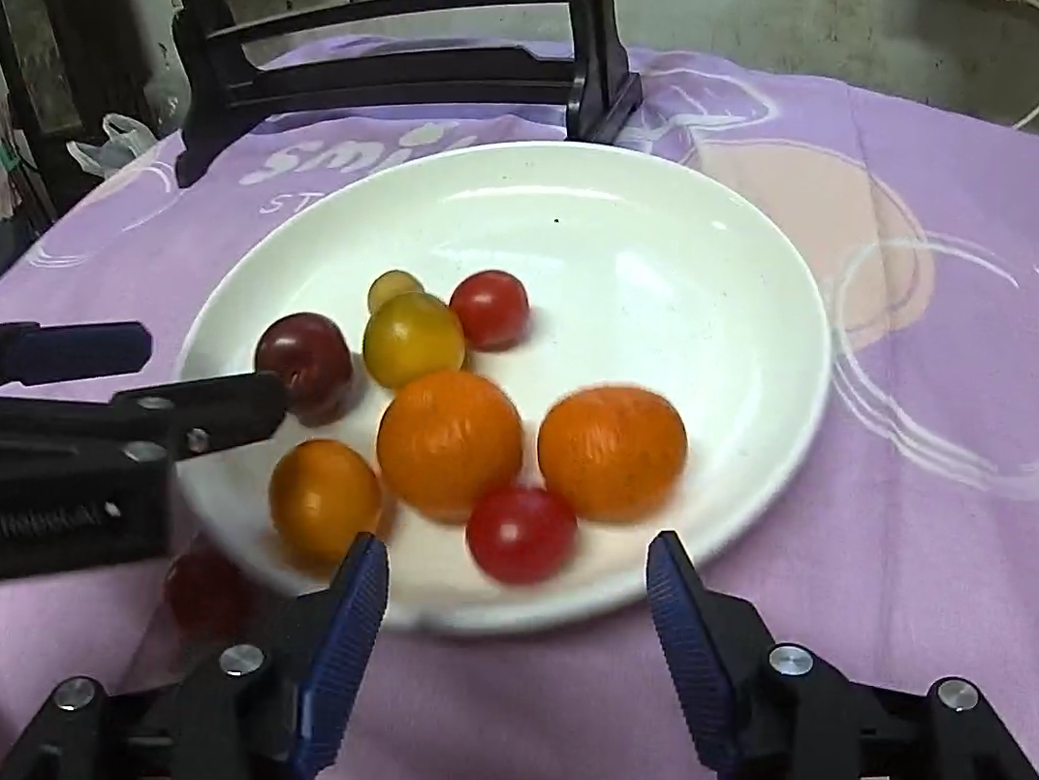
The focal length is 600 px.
Which side of the photo, bottom or top, should a crop start from so that the dark purple-brown round fruit at (302,347) disappears before the red tomato at (518,527)? Answer in JSON. Answer: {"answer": "top"}
Which way, left or right, should the dark purple-brown round fruit at (302,347) be pushed, as seen from the camera, to bring it to the middle of the picture? Answer in JSON. Answer: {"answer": "right"}
If the image were cropped to keep only x >= width / 2, would the part of the purple cloth at (1029,470) be cut out? Answer in JSON. Answer: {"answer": "no"}
Assuming grippers parked at each side edge of the image and the closer one picks things up, will the right gripper pick up the purple cloth at (1029,470)? Answer in JSON. Answer: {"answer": "yes"}
